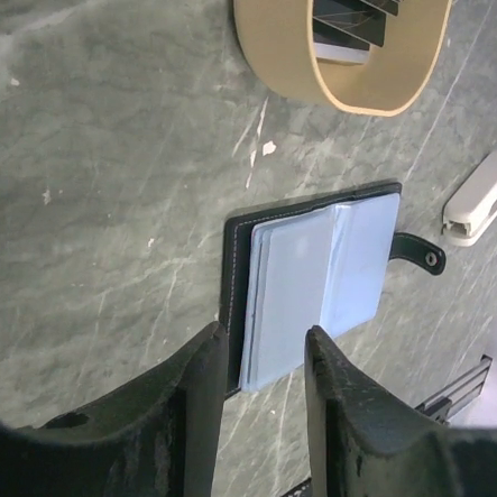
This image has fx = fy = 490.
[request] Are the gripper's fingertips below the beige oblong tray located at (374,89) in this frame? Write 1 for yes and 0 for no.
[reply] 1.
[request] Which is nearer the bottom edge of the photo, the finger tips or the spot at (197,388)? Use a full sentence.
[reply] The spot at (197,388) is closer to the bottom edge than the finger tips.
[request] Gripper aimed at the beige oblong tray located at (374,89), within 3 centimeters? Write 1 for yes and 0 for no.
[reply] 0
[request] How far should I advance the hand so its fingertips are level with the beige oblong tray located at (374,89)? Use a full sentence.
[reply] Moving straight along its axis, the tool tip reaches the level of the beige oblong tray located at (374,89) after 13.2 centimeters.
